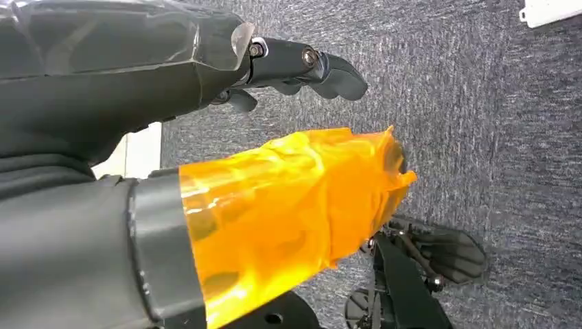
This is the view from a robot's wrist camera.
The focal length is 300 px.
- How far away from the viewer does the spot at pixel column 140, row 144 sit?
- 0.966 metres
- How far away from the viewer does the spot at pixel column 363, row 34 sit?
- 0.529 metres
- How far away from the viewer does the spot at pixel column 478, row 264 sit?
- 0.427 metres
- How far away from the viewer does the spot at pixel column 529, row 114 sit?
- 0.393 metres
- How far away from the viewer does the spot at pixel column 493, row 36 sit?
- 0.413 metres
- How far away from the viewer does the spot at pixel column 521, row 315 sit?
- 0.404 metres
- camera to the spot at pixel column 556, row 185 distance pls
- 0.380 metres
